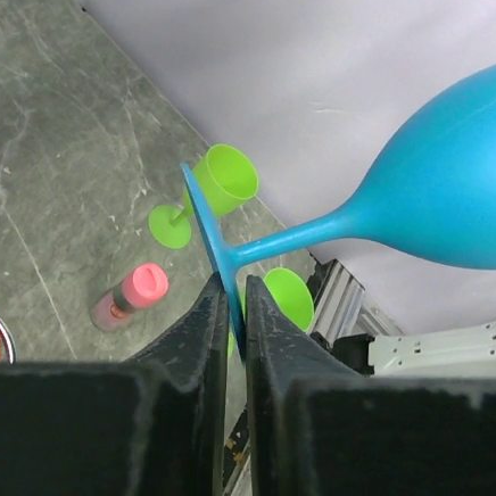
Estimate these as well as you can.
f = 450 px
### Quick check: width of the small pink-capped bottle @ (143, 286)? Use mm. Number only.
35

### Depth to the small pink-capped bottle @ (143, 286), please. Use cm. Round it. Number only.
47

